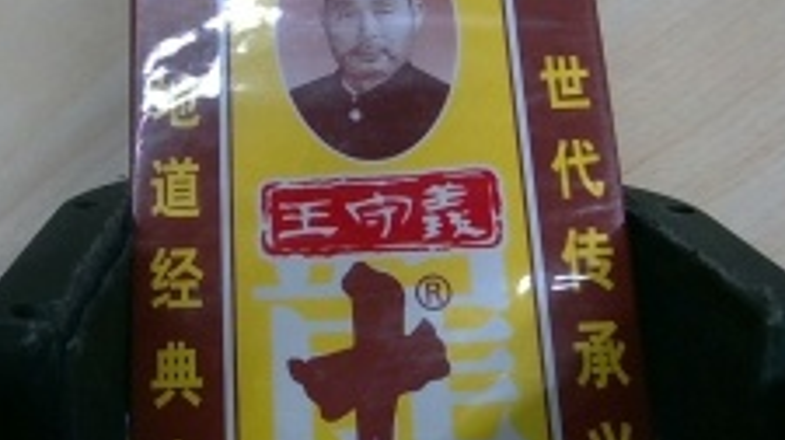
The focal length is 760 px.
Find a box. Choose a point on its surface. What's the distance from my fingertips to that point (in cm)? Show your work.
Where the fingertips would meet: pixel (371, 239), depth ≈ 11.4 cm
Box: pixel (392, 424), depth ≈ 7.6 cm
Ahead = object depth - fingertip depth = 7.6 - 11.4 = -3.8 cm
Right of the fingertips ≈ -0.1 cm
Down from the fingertips ≈ 1.6 cm
Total distance = sqrt(ahead^2 + right^2 + down^2) = sqrt((-3.8)^2 + (-0.1)^2 + 1.6^2) = 4.1 cm
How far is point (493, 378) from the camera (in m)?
0.077
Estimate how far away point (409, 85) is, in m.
0.083
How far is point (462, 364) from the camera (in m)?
0.077
